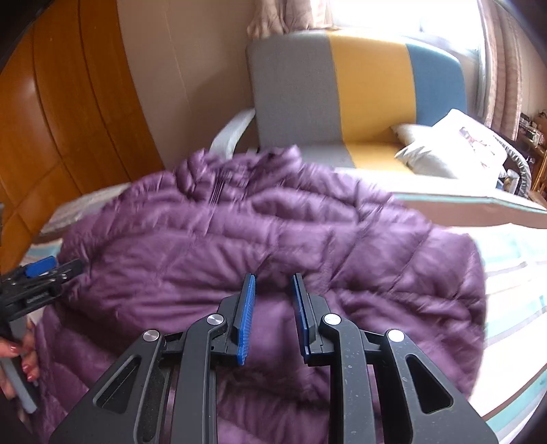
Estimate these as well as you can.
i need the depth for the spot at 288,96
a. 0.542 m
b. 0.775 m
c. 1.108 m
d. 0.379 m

b

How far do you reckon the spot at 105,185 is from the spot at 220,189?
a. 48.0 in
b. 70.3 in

a

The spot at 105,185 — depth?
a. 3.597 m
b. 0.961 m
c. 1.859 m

b

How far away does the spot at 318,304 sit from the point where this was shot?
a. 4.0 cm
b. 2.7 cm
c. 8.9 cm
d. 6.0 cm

c

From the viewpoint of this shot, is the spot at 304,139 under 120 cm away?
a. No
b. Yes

b

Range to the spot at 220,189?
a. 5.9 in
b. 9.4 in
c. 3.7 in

b

